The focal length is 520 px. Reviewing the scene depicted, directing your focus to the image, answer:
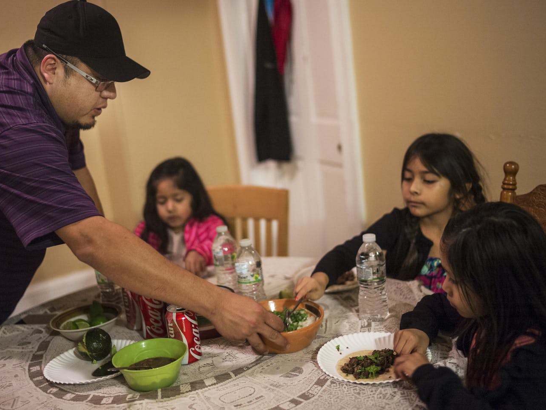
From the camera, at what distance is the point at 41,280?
139 inches

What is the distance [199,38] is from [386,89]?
69.9 inches

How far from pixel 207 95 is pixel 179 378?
10.5 feet

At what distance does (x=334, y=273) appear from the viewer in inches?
67.9

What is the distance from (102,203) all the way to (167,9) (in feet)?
4.89

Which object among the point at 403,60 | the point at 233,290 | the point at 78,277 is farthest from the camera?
the point at 78,277

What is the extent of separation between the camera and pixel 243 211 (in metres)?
2.61

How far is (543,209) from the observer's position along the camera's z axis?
5.22 feet

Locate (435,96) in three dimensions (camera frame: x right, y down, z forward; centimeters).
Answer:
(83, -55, 267)

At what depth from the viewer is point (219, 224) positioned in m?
2.46

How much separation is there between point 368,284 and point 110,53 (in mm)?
1012

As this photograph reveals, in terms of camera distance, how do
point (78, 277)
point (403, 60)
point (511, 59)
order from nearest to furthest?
point (511, 59) < point (403, 60) < point (78, 277)

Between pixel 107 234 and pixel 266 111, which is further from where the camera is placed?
pixel 266 111

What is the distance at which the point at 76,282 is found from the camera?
12.0 feet

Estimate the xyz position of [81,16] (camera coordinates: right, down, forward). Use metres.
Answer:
(-0.53, -0.53, 1.45)

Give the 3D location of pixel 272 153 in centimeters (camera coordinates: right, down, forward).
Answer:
(0, -40, 400)

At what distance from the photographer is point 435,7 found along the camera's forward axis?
2.56 m

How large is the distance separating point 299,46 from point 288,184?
1.10 meters

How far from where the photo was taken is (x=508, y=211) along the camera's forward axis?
3.69ft

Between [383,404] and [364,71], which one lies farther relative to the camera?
[364,71]

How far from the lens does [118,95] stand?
3.60 m

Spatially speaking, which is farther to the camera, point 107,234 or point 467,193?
point 467,193

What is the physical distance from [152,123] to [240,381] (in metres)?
2.89
